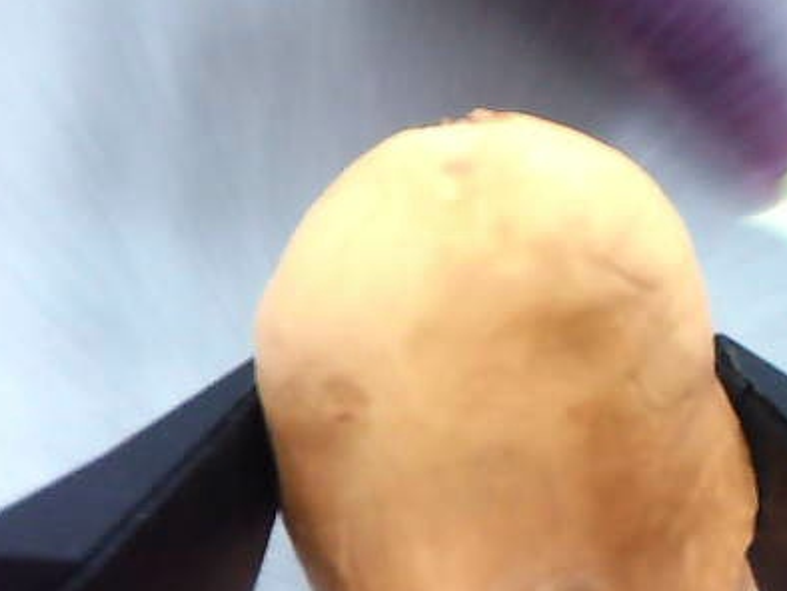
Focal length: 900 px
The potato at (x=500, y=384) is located 4.1 cm from the end effector's fingertips.
